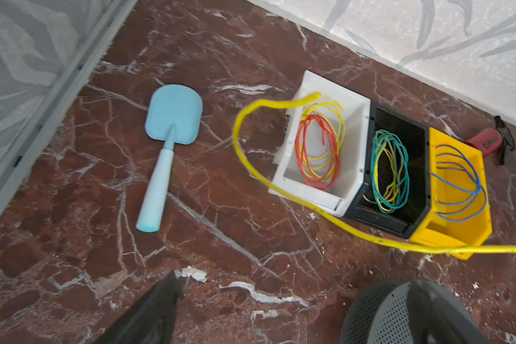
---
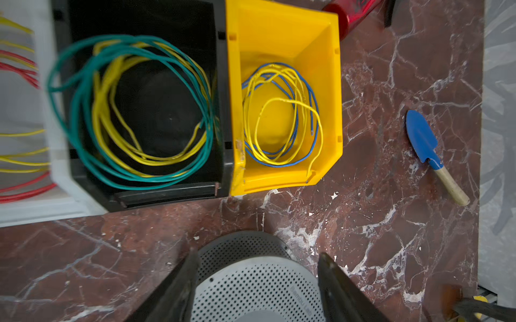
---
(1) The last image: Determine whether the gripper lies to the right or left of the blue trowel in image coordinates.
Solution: Left
